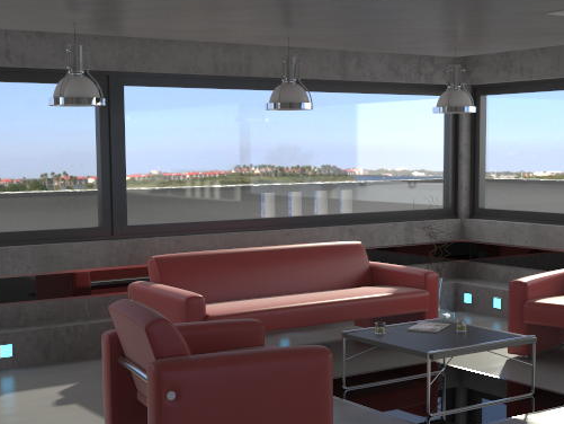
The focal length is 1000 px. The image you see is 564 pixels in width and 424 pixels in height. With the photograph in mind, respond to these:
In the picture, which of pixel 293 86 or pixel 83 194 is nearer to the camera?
pixel 293 86

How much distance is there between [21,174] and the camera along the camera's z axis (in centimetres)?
860

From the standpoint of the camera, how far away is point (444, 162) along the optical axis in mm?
11316

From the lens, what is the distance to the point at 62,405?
22.7 feet

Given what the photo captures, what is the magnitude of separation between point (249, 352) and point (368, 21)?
2.76 m

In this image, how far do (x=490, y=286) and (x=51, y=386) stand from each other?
500 cm

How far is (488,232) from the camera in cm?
1099

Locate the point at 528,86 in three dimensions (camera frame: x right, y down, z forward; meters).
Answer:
(2.61, -1.32, 10.61)

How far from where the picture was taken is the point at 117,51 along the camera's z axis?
888 centimetres

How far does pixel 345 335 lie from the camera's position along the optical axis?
729 cm

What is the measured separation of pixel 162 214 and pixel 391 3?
12.8ft

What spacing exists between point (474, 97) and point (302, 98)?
12.9ft

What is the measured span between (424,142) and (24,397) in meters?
5.67

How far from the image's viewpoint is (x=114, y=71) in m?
8.96

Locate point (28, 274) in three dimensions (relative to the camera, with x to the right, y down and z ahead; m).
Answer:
(-2.16, 0.53, 8.52)

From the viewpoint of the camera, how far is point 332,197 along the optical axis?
10463mm

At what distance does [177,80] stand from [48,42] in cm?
130

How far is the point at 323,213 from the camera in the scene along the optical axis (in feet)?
34.2

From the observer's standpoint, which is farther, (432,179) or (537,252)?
(432,179)

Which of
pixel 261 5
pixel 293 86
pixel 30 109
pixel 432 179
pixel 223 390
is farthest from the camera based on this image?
pixel 432 179

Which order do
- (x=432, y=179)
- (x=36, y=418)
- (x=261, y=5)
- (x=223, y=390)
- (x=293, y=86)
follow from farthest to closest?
(x=432, y=179), (x=293, y=86), (x=36, y=418), (x=261, y=5), (x=223, y=390)

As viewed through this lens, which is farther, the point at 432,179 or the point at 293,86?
the point at 432,179

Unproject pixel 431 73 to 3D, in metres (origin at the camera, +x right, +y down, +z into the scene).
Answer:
(1.63, -1.50, 10.94)
